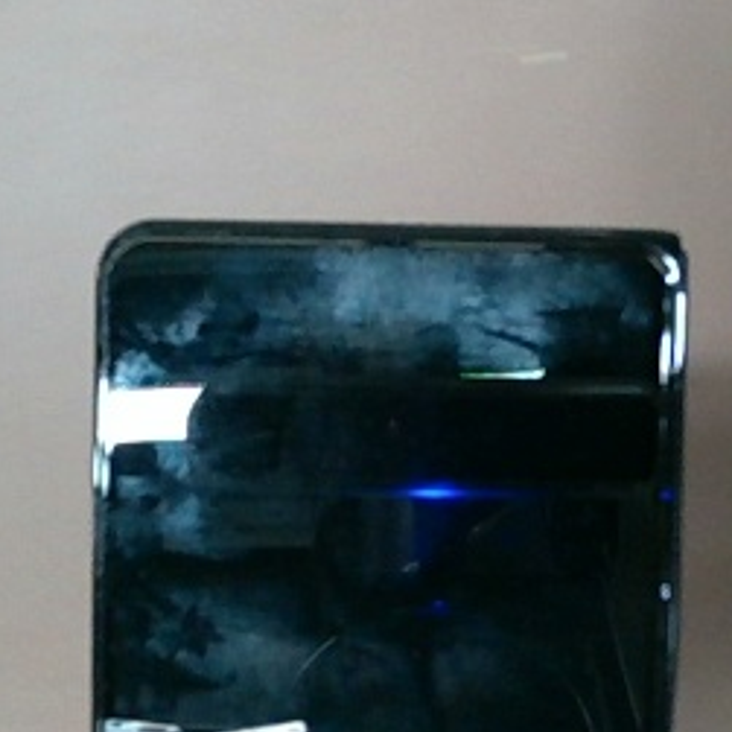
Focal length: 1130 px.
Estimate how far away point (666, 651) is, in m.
0.136
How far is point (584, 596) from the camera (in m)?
0.134
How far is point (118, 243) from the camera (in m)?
0.132
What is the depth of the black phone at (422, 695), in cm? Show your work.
Real span ≈ 6.9 cm
Endpoints: (98, 689), (673, 700)
Span in pixels = √((673 − 98)² + (700 − 689)²) = 575 px
Distance = focal length × real span ÷ span in pixels = 1130 × 6.9 ÷ 575 = 13.6 cm
